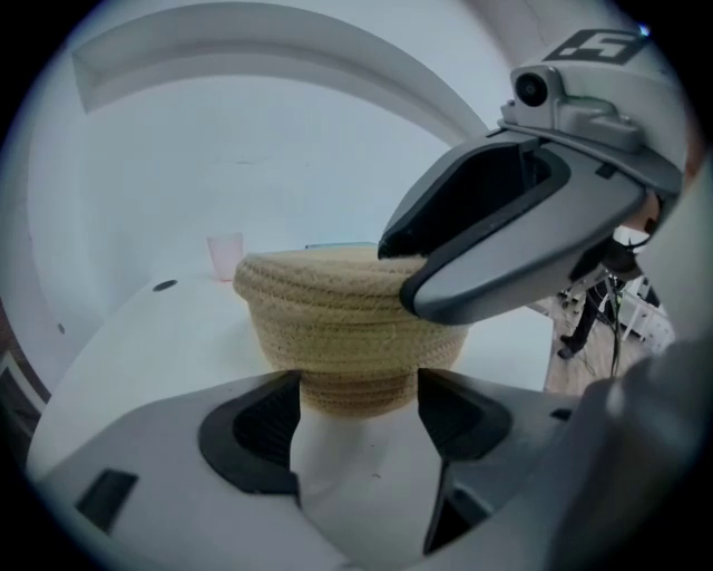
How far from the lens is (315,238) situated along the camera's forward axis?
1.728ft

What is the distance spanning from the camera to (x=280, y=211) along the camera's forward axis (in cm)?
43.9

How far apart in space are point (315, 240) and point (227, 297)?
1.101 ft

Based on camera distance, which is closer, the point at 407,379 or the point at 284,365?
the point at 284,365

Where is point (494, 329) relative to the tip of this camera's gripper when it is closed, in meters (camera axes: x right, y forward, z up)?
(0.185, 0.087, -0.010)

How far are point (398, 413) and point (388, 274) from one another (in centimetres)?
10.9

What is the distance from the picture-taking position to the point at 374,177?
54.7 cm

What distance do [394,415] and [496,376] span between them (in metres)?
0.113

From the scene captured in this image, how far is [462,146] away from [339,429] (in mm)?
218

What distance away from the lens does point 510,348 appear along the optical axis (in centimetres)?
16.0

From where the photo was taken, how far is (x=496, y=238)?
0.055 metres

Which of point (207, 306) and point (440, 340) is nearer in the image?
point (440, 340)

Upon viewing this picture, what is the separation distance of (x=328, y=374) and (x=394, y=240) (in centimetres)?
7.9

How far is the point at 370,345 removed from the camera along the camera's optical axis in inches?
3.02

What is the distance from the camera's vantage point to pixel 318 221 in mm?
510

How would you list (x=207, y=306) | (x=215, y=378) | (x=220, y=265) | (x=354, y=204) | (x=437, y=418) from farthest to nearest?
(x=354, y=204) → (x=220, y=265) → (x=207, y=306) → (x=215, y=378) → (x=437, y=418)

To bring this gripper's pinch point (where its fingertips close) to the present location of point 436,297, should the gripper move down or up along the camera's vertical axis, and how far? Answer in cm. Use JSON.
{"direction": "up", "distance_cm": 4.8}

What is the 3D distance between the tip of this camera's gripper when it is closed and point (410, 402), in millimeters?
49

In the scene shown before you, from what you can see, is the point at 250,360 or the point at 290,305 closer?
the point at 290,305

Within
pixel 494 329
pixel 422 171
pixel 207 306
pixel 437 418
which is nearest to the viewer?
pixel 437 418

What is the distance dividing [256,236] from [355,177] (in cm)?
37.1

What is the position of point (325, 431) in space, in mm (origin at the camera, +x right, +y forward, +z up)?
(-22, 92, -99)

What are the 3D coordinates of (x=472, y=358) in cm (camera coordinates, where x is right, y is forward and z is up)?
(12.3, 15.3, -7.9)

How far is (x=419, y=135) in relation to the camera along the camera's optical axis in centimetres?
56.0

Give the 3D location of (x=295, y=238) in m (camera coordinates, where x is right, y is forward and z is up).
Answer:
(-0.193, 0.493, 0.146)

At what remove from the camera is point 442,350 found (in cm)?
10.2

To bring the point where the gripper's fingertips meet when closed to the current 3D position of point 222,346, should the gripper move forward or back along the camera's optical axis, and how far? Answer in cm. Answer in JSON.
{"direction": "forward", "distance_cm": 4.2}
